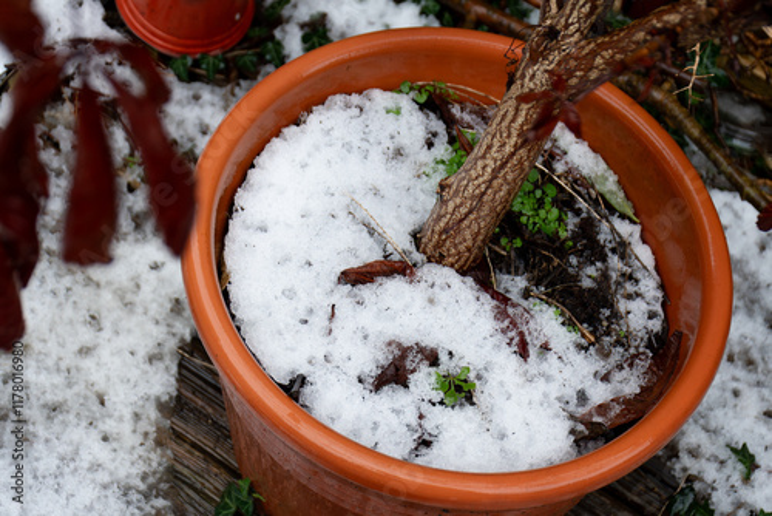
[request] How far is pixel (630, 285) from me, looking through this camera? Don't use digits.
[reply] thirty inches
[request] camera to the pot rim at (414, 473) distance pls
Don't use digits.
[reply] twenty-five inches
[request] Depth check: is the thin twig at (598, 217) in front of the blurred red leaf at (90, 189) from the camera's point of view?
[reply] no
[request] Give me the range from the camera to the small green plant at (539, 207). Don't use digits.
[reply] thirty-one inches
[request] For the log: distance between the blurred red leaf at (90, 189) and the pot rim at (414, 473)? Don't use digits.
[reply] ten inches
